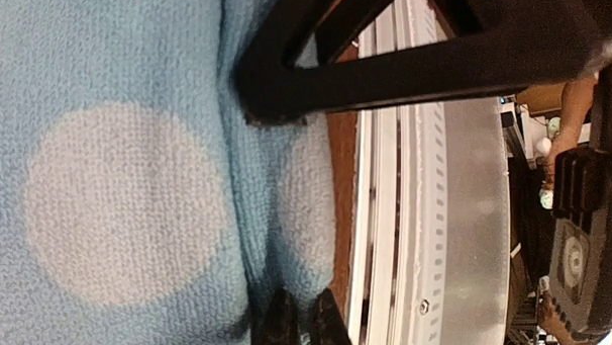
Right now, the towel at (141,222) is five centimetres from the gripper tips.
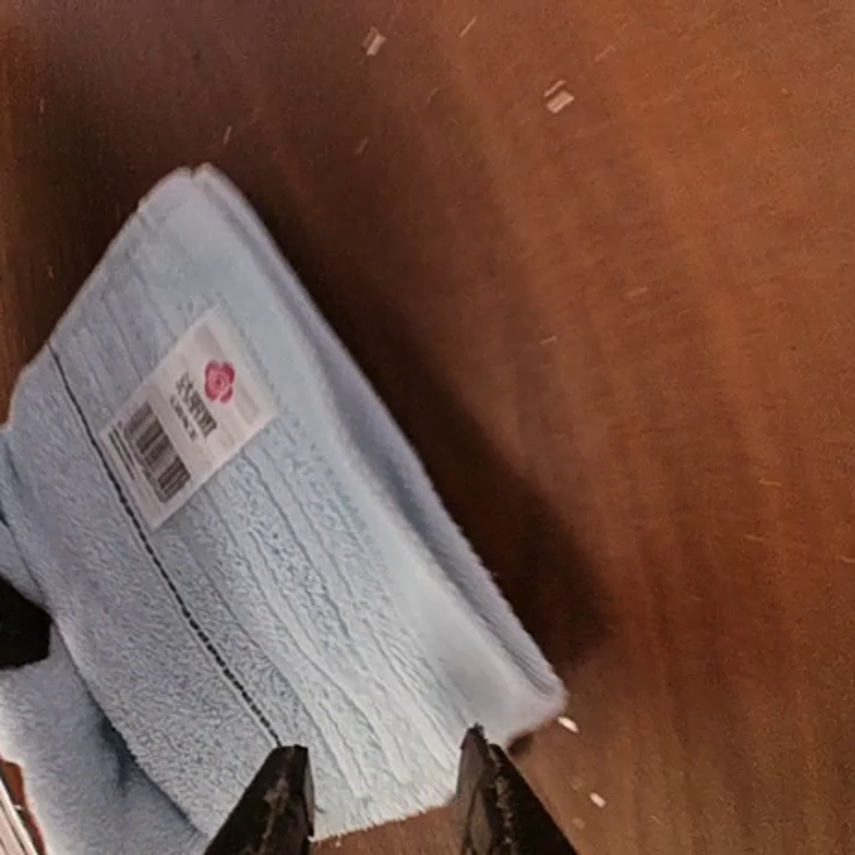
Right now, the light blue towel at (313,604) is five centimetres from the gripper tips.
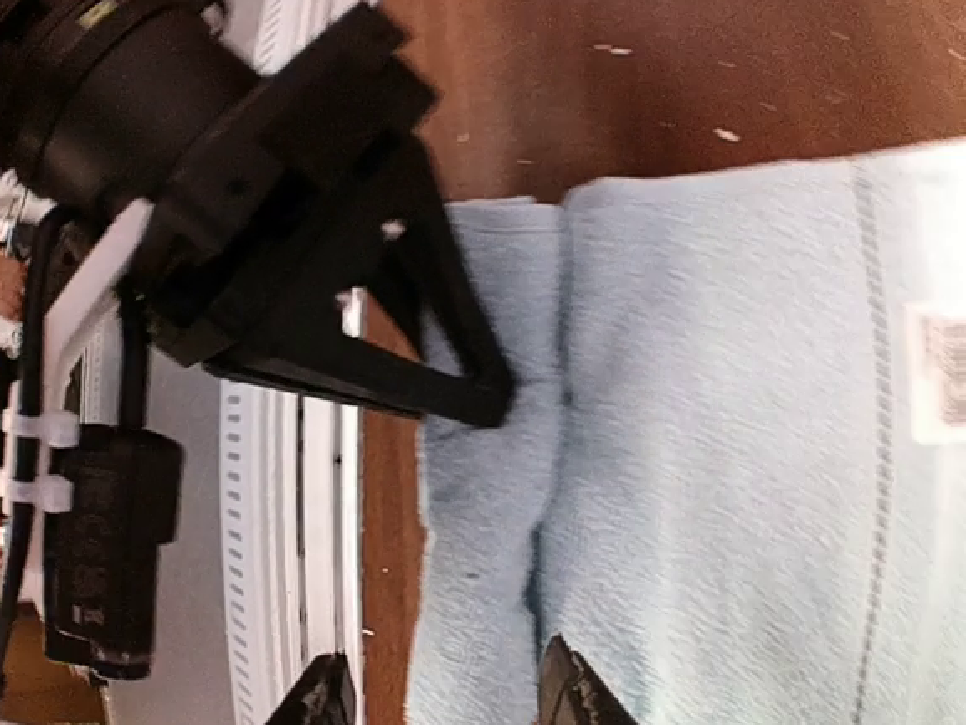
Right now, the light blue towel at (752,560) is eight centimetres from the gripper tips.
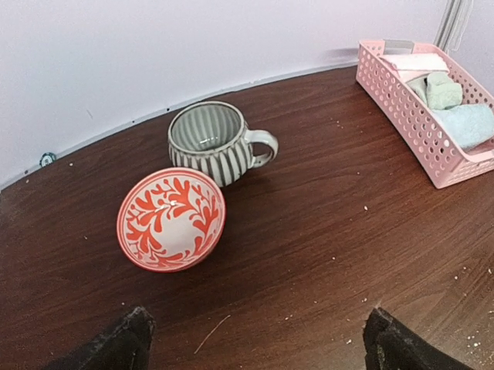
Right now, the light blue towel at (468,122) is forty-four centimetres from the gripper tips.
